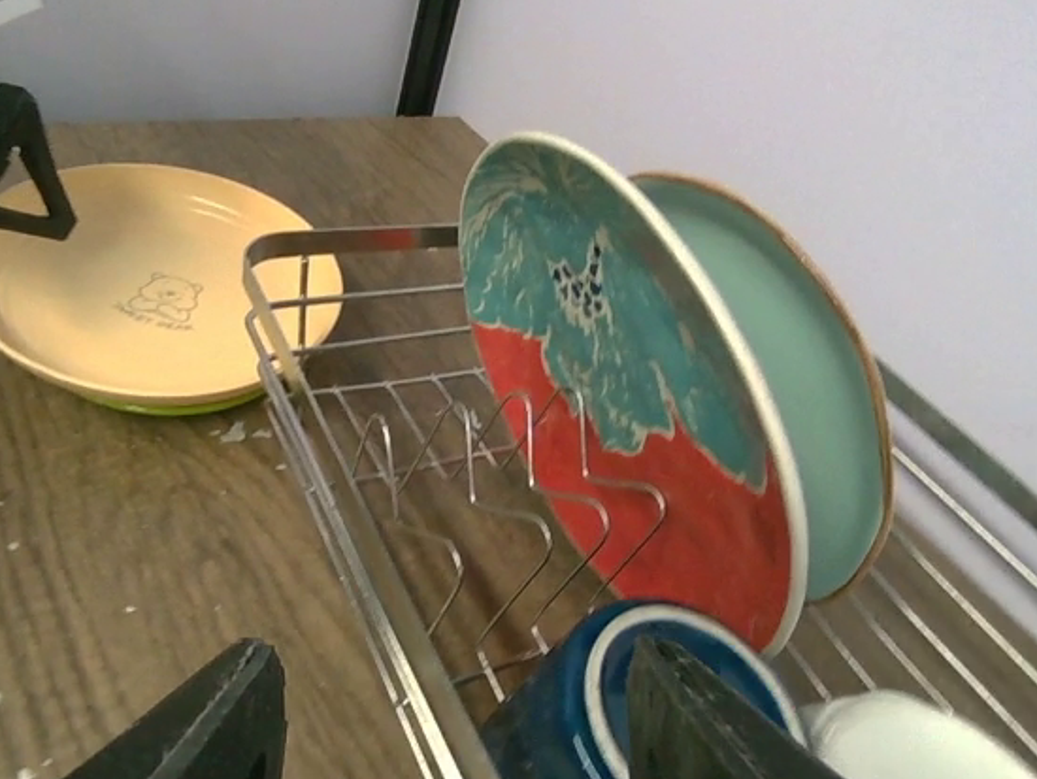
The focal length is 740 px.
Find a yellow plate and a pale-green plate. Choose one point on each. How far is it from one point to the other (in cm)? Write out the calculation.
Yellow plate: at (127, 287), depth ≈ 42.2 cm
Pale-green plate: at (819, 410), depth ≈ 26.1 cm
Offset in the image plane ≈ 32.5 cm
Depth offset = 42.2 - 26.1 = 16.1 cm
Distance = √(offset in the image plane² + depth offset²) = √(32.5² + 16.1²) = 36.3 cm
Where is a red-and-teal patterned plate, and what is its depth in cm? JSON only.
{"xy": [636, 410], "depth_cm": 29.1}
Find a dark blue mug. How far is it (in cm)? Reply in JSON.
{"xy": [600, 730], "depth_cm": 20.0}
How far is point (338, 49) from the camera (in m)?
0.716
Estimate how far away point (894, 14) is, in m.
0.415
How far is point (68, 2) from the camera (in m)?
0.573
